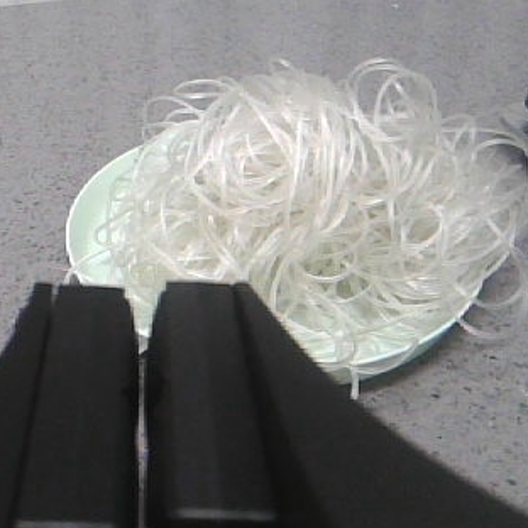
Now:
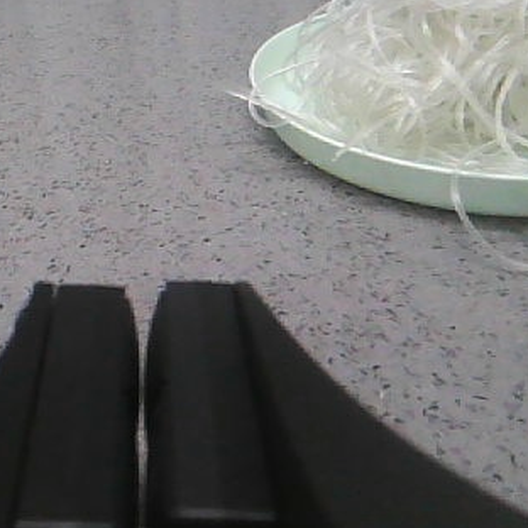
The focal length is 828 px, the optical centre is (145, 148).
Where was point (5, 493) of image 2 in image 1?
on the gripper
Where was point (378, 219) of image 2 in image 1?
hidden
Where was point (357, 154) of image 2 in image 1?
hidden
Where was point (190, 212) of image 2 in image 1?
hidden
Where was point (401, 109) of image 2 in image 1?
hidden
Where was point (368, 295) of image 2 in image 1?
hidden
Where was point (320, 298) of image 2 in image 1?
hidden
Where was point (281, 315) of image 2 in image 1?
out of view
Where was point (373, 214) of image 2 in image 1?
hidden
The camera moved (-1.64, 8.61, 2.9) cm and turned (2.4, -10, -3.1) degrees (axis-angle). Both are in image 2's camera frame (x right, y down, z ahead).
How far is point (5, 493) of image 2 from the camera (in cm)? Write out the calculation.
Same point in image 1: it moves with the camera, so can't triangulate
Estimated depth ≈ 7.1 cm
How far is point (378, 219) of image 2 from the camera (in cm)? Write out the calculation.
Same point in image 1: hidden, so can't triangulate
Estimated depth ≈ 27.5 cm
